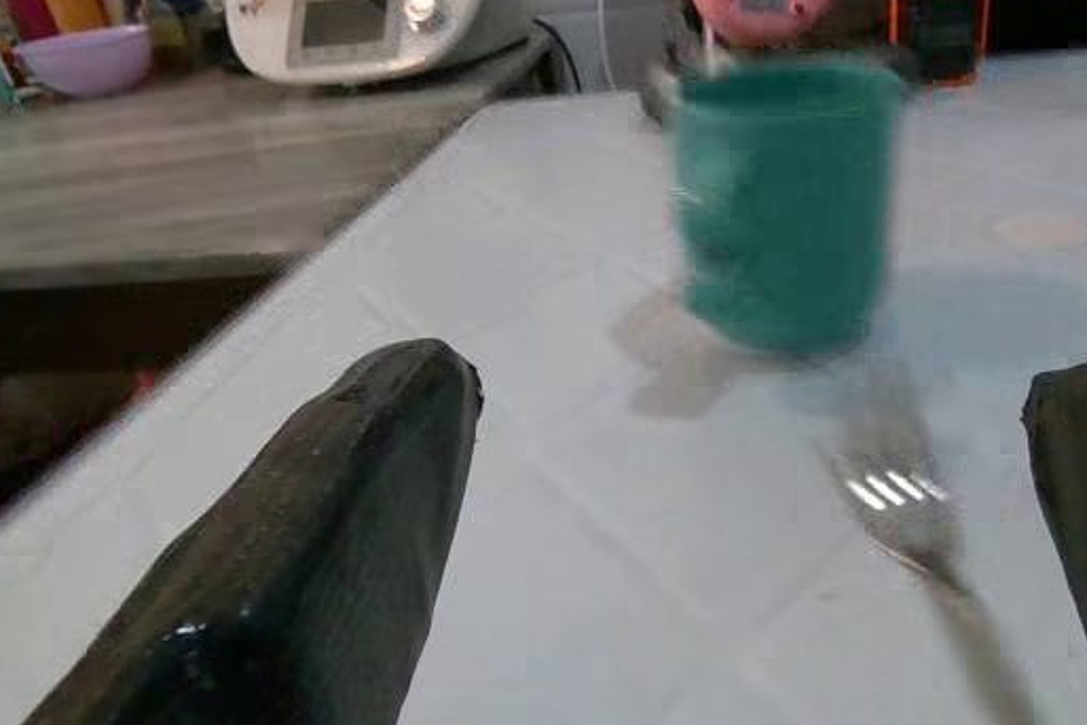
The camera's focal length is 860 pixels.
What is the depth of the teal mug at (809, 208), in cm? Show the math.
True size ≈ 6.8 cm
Opposite edges: (679, 208), (889, 208)
Size in pixels = 889 - 679 = 210 px
Distance from the camera = focal length * true size / size in pixels = 860 * 6.8 / 210 = 27.8 cm
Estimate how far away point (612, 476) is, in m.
0.265
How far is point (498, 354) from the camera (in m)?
0.342
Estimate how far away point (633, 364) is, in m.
0.325
